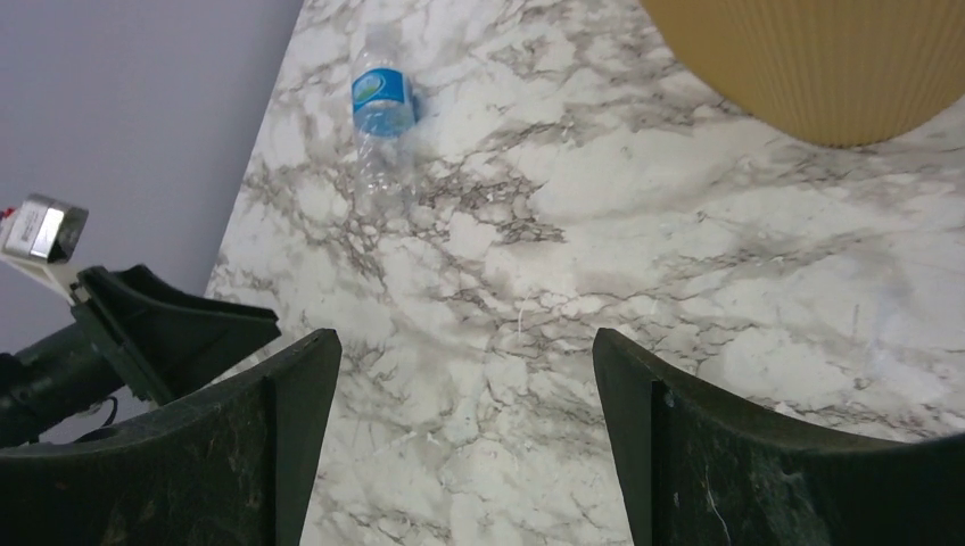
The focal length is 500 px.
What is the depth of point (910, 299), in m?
0.269
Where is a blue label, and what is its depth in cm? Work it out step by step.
Pixel: (380, 84)
Edges: (352, 92), (404, 83)
Size in the image = √((404 - 352)² + (92 - 83)²) = 53 px
True size ≈ 5.5 cm
Distance from the camera = focal length × true size / size in the image = 500 × 5.5 / 53 = 51.9 cm
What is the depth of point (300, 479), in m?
0.118
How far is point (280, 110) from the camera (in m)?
0.703
